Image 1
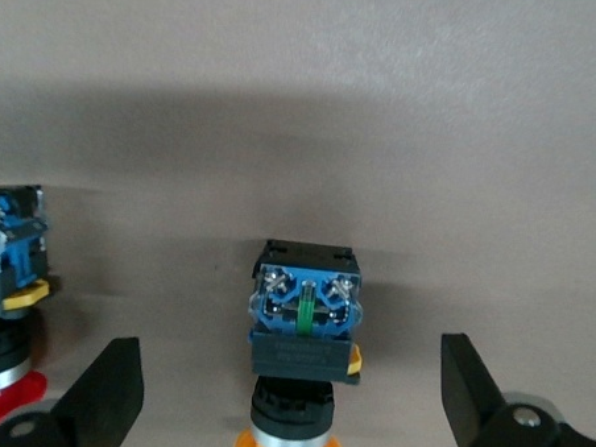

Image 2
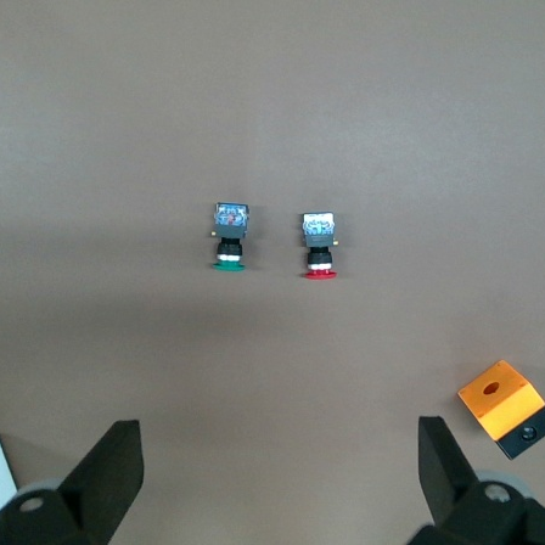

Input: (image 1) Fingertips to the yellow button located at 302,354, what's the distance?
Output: roughly 1.3 centimeters
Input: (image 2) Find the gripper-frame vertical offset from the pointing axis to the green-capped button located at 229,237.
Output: up by 3.5 centimeters
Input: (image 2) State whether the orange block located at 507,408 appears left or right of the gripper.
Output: right
